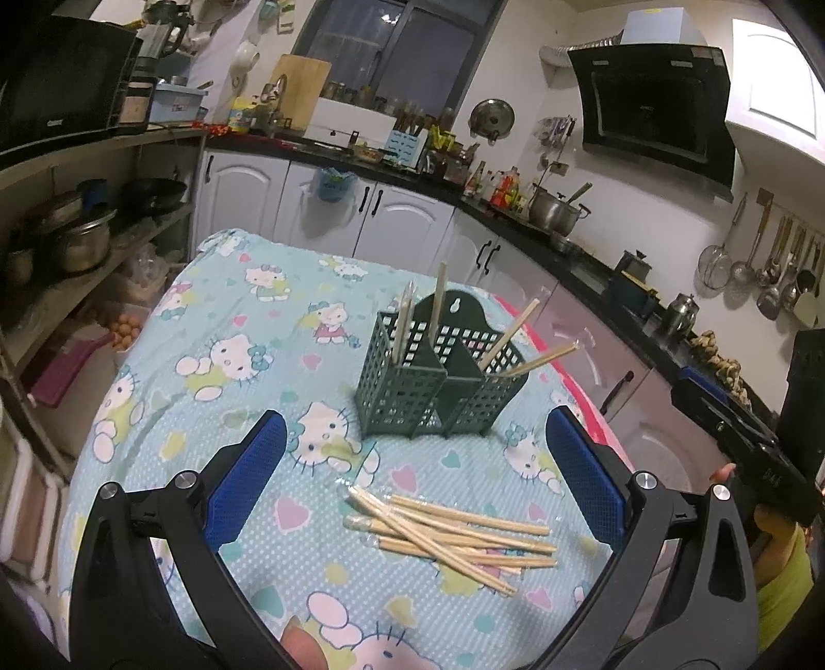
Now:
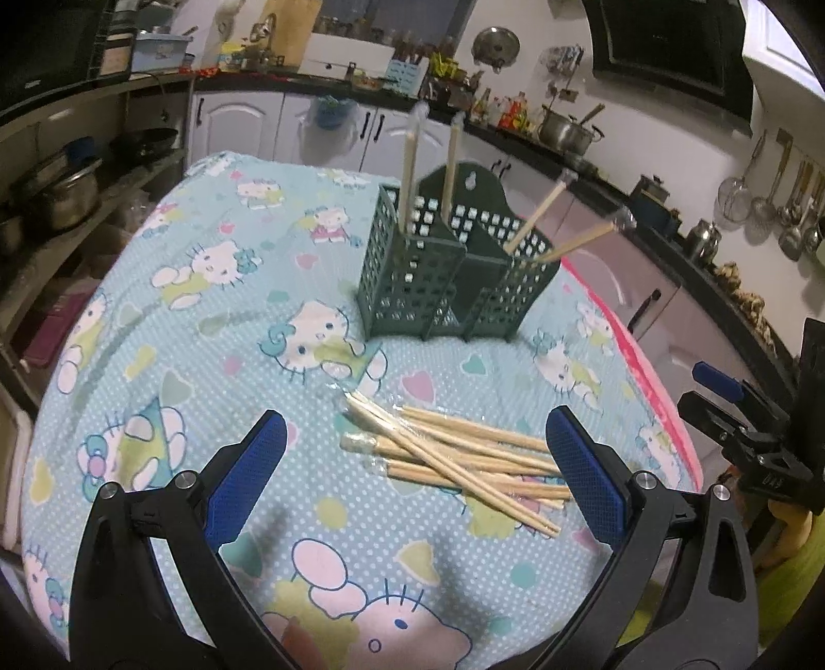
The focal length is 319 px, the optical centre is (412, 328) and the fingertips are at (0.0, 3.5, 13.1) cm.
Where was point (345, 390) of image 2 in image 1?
[346, 482]
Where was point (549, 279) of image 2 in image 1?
[519, 388]
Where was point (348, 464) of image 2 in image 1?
[349, 538]
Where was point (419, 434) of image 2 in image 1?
[404, 517]
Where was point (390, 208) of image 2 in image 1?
[386, 333]
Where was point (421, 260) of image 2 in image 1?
[409, 382]
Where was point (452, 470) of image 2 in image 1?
[428, 545]
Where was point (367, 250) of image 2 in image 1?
[365, 362]
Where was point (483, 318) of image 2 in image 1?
[463, 417]
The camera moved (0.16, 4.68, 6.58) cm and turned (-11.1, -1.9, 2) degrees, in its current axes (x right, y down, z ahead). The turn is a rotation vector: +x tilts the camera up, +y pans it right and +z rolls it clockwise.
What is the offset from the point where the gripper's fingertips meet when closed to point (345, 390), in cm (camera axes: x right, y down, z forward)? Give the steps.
In image 1: (346, 482)
Lens distortion: too large to triangulate
Estimated depth ≈ 24.0 cm
Right of the camera ≈ -5.2 cm
Down from the camera ≈ 4.8 cm
Offset = (right, down, depth) - fingertips = (-5.2, 4.8, 24.0) - (0.0, 3.5, 13.1) = (-5.2, 1.3, 10.9) cm
Between the fingers? no
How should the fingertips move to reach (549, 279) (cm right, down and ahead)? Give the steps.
In image 1: (519, 388)
Lens distortion: too large to triangulate
Estimated depth ≈ 30.3 cm
Right of the camera ≈ 14.2 cm
Down from the camera ≈ -5.0 cm
Offset = (right, down, depth) - fingertips = (14.2, -5.0, 30.3) - (0.0, 3.5, 13.1) = (14.2, -8.5, 17.2) cm
Between the fingers? no
